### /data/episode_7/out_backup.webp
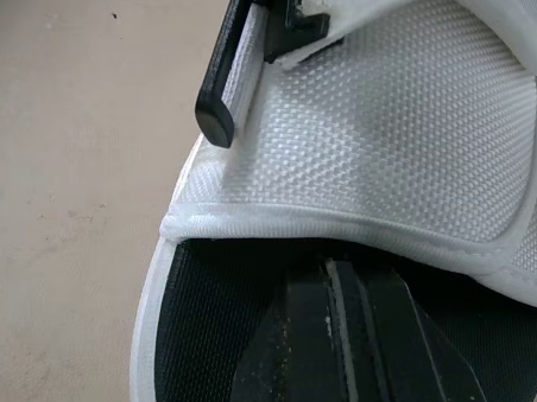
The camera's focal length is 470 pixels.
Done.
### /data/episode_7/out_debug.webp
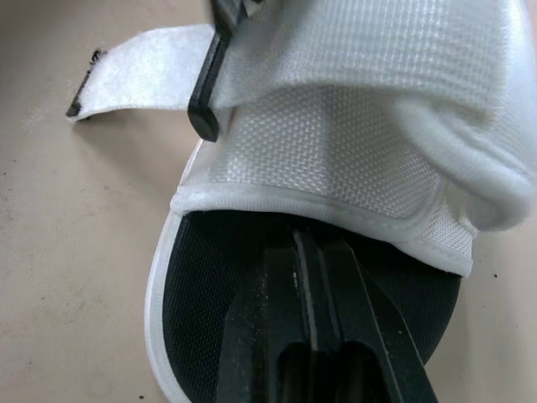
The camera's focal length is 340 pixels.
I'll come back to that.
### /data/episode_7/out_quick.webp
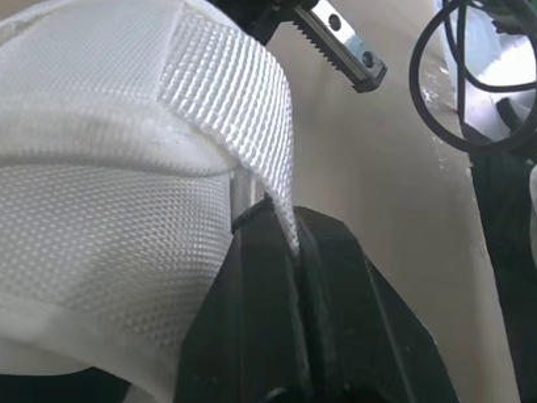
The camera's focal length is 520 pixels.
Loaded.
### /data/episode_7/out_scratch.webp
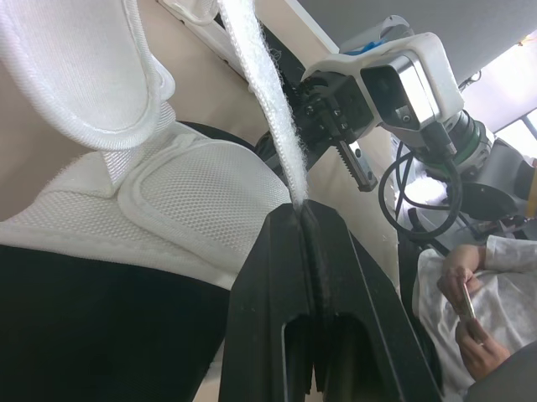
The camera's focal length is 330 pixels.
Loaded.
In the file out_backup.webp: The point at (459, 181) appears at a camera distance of 9 cm.
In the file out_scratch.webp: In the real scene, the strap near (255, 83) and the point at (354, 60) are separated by 15 cm, point to point.
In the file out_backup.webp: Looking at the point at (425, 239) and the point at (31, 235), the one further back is the point at (31, 235).
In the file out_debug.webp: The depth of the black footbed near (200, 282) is 9 cm.
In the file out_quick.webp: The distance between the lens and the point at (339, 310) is 6 cm.
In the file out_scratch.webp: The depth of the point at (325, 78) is 22 cm.
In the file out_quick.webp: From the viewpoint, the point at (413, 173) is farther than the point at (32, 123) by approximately 24 cm.
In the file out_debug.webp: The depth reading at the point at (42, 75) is 12 cm.
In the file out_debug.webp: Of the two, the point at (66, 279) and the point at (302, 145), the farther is the point at (66, 279).
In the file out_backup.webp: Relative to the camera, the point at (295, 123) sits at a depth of 9 cm.
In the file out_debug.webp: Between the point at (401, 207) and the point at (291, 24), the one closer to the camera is the point at (291, 24).
